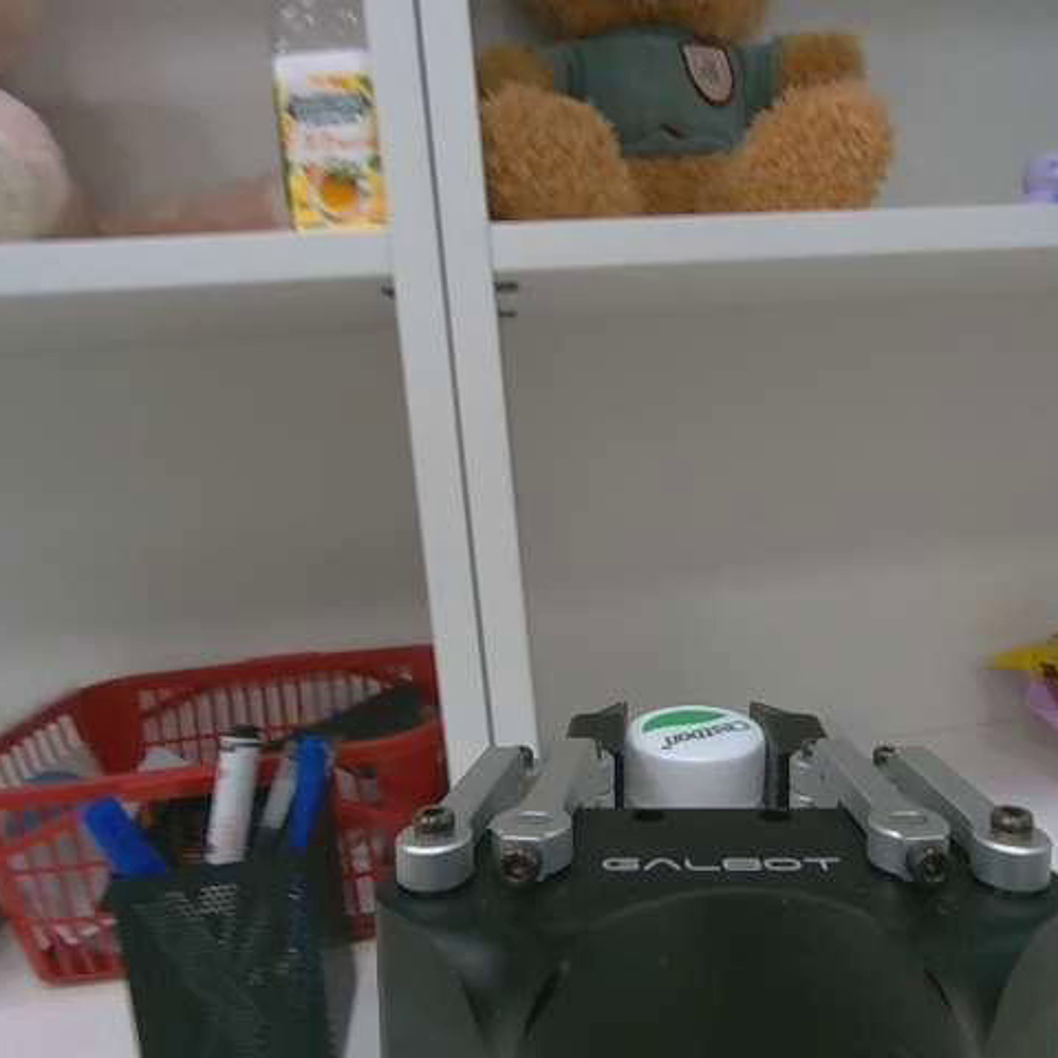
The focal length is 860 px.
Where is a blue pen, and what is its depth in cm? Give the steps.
Pixel: (133, 858)
Opposite edges: (97, 803), (146, 876)
Size in the image = √((146 − 97)² + (876 − 803)²) = 88 px
Real size ≈ 3.4 cm
Distance from the camera = focal length × real size / size in the image = 860 × 3.4 / 88 = 33.2 cm
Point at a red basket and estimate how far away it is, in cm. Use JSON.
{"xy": [29, 843], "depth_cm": 39.6}
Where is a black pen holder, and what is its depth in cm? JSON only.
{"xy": [241, 964], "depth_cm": 33.9}
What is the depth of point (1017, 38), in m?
0.594
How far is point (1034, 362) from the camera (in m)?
0.635
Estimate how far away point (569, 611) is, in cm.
61.4
